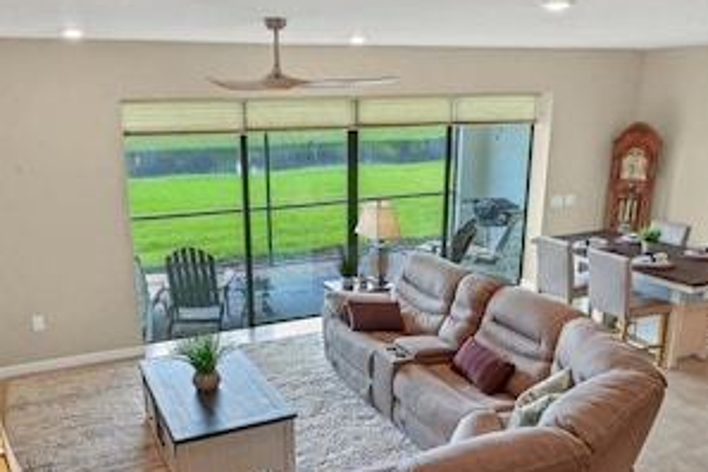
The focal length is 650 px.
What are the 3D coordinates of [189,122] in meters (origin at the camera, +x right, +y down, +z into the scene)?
(-1.39, -0.93, 5.48)

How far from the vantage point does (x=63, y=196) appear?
5041mm

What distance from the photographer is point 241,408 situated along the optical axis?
3624mm

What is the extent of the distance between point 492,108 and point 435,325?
3.04 m

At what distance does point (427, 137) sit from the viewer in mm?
6777

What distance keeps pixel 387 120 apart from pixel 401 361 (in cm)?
291

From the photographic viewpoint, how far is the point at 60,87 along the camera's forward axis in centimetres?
491

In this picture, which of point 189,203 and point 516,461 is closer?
point 516,461

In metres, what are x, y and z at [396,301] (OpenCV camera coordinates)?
(0.32, 0.52, 4.95)

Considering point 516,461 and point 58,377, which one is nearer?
point 516,461

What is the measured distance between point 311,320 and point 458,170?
231 centimetres

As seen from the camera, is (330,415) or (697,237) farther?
(697,237)

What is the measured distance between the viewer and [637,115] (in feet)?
24.8

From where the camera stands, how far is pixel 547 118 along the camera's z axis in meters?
7.15

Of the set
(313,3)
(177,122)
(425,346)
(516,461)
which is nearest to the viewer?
(516,461)

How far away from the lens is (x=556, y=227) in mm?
7431

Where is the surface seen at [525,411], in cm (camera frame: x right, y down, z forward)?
(79, 82, 300)

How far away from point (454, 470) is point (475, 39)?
4.06 metres

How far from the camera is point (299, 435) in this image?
13.6ft

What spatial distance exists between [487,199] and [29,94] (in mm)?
4754

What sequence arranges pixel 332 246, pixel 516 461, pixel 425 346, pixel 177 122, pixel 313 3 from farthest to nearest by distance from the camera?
pixel 332 246 > pixel 177 122 > pixel 425 346 > pixel 313 3 > pixel 516 461

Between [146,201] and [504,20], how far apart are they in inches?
126

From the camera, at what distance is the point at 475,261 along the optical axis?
7.55 m
